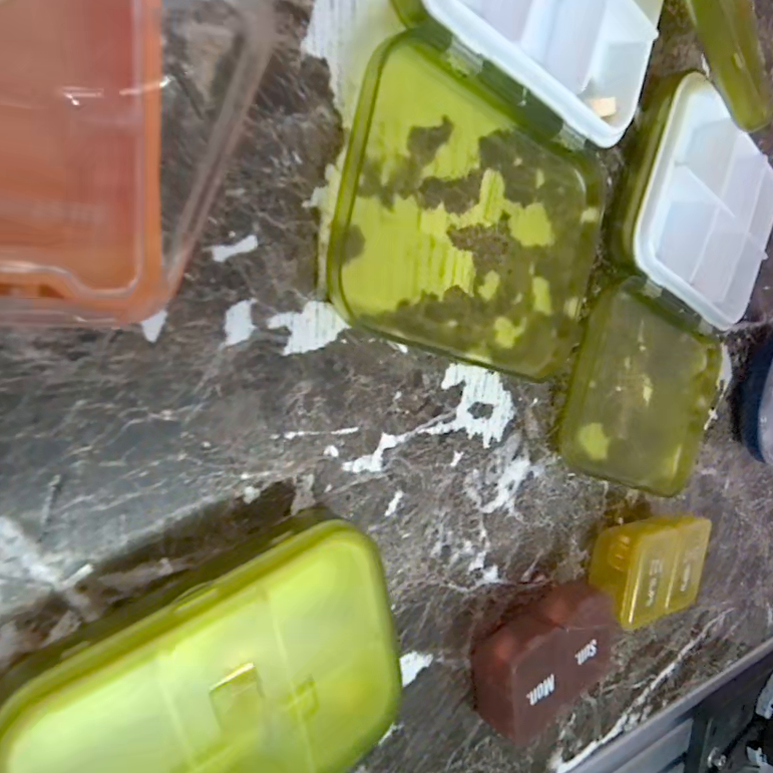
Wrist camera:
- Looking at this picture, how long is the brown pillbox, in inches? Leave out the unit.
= 2.5
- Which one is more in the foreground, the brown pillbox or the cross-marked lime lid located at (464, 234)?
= cross-marked lime lid
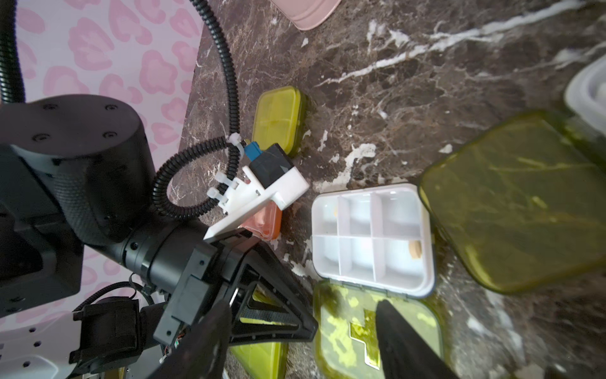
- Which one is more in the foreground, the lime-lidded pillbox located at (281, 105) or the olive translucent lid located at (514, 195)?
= olive translucent lid
